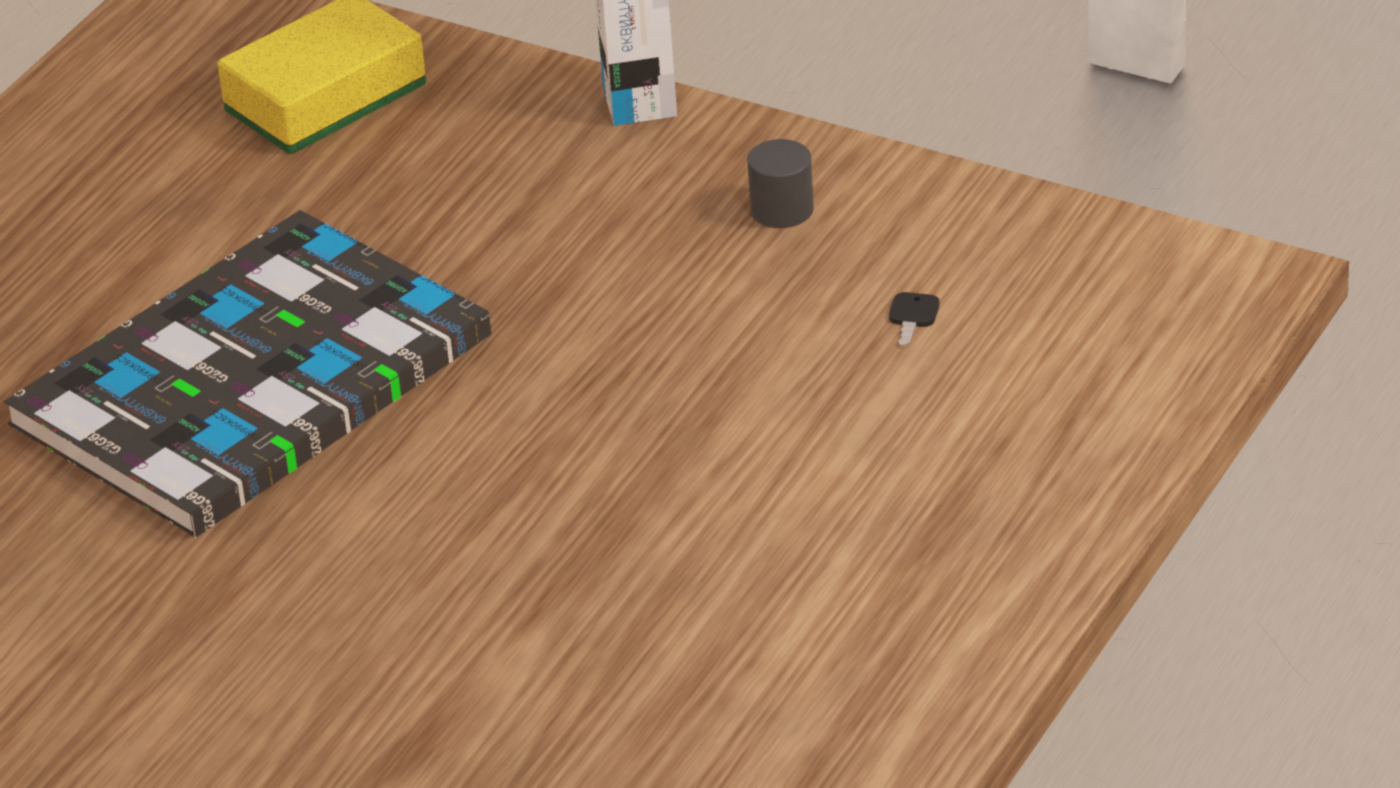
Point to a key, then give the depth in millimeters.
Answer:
(913, 313), 2736 millimeters

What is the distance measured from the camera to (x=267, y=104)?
289.6cm

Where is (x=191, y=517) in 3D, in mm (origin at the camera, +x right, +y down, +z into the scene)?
(-287, 70, 2610)

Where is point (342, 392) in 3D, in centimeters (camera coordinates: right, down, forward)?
(-20.7, -0.1, 268.6)

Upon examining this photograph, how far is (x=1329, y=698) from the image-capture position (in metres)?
3.63

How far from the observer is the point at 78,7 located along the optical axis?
4496 mm

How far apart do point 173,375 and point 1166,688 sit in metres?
1.18

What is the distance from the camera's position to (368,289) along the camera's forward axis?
2.76 meters

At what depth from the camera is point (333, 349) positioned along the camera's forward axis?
8.919ft

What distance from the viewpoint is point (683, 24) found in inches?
173.71

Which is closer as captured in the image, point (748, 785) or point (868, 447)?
point (748, 785)

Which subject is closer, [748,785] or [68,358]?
[748,785]

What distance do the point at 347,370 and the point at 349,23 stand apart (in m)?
0.33

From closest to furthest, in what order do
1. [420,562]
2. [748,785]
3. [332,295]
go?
1. [748,785]
2. [420,562]
3. [332,295]

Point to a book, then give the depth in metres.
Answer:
(247, 371), 2.707 metres

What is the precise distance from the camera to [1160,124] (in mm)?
4240

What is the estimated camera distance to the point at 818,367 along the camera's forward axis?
8.881ft

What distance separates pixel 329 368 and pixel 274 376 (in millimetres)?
32

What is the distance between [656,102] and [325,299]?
0.28m
